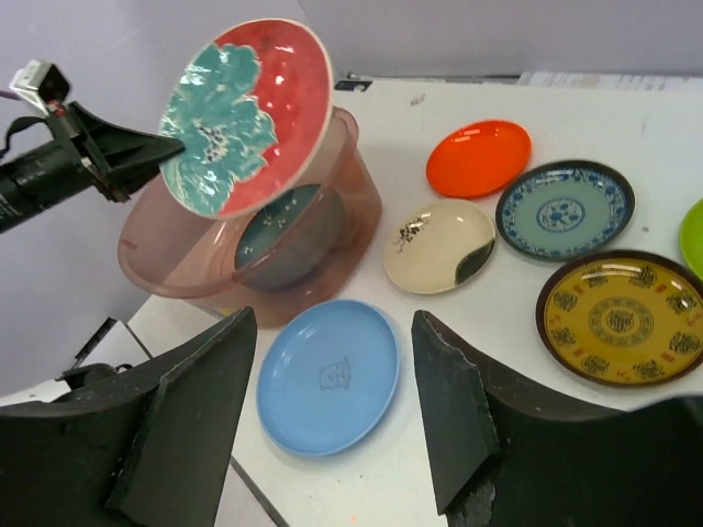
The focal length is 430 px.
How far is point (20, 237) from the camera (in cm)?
70.6
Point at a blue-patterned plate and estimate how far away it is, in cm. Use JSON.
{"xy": [565, 208], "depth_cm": 52.1}
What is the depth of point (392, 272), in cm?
58.0
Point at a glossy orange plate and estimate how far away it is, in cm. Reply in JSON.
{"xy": [481, 156], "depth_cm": 62.8}
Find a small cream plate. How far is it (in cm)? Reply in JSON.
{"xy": [443, 244], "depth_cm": 57.9}
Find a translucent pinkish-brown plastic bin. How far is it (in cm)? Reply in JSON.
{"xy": [177, 253], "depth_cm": 77.9}
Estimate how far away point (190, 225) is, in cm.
80.6
